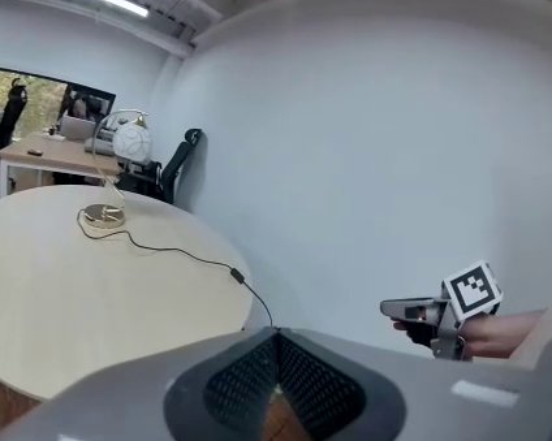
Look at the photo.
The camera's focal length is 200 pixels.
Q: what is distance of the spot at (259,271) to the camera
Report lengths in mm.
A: 1180 millimetres.
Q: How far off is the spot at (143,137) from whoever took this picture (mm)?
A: 522 millimetres.
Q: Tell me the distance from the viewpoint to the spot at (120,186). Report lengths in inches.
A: 59.8 inches.
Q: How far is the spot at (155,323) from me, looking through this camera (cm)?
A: 34.5 centimetres.
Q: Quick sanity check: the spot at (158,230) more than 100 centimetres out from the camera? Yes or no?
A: No.
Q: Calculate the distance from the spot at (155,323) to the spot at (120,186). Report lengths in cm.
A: 173.6 centimetres.
